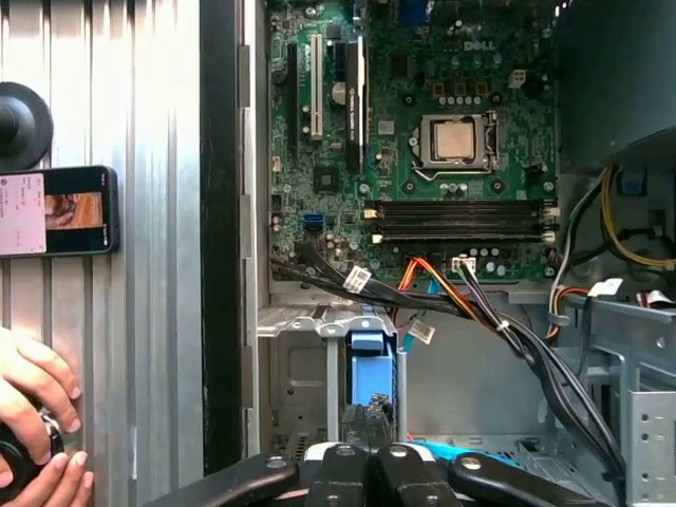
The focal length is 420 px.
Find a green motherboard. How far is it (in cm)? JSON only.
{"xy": [423, 158], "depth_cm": 35.3}
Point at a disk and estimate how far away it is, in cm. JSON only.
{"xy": [368, 364], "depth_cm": 21.9}
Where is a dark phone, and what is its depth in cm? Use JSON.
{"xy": [58, 211], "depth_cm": 37.3}
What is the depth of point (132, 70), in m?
0.382
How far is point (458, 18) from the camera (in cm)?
35.4
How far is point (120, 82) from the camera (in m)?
0.382
